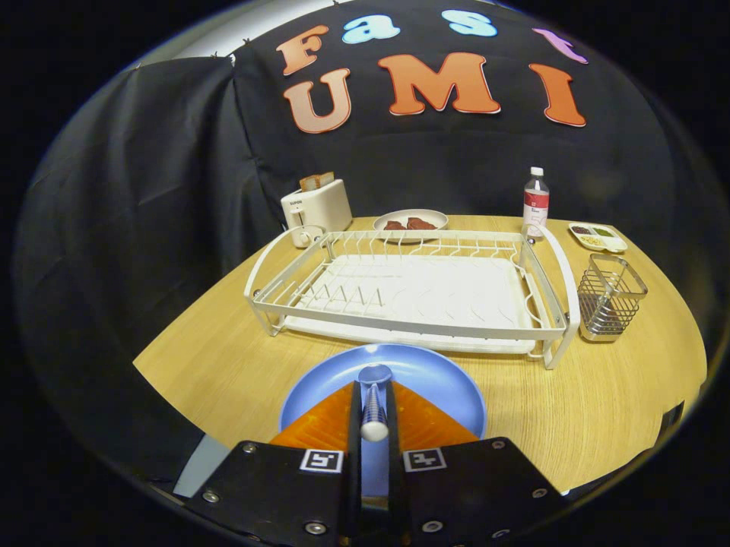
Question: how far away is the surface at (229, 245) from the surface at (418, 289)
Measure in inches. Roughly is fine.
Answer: ~32 inches

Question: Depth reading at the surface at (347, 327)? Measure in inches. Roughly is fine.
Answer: Roughly 13 inches from the viewpoint.

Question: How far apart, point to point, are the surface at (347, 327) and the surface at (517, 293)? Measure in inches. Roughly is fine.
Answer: It's about 10 inches.

